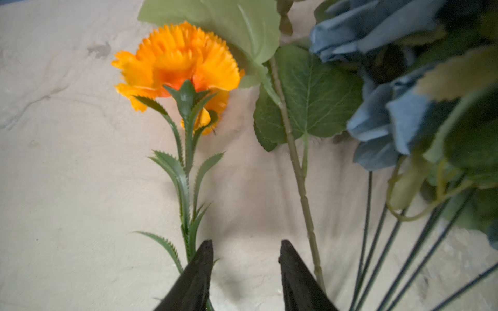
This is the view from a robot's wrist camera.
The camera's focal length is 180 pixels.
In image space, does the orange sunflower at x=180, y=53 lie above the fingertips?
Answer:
yes
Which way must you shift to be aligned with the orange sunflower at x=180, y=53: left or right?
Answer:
left
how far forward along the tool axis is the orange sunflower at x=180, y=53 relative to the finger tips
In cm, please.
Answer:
4.0
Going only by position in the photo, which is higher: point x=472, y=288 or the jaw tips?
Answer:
the jaw tips
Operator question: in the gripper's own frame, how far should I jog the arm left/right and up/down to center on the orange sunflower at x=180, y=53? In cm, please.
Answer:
3.2 left; 9.0 up
